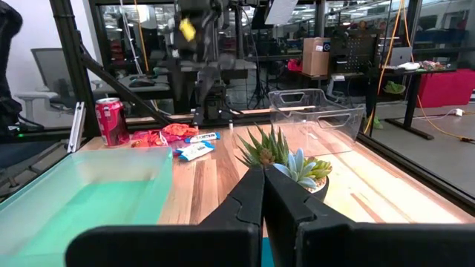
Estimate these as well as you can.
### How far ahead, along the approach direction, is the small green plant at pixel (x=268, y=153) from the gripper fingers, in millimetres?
About 209 mm.

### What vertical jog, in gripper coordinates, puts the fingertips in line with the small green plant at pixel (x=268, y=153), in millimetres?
88 mm down.

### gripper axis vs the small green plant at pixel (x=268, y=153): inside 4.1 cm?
nope

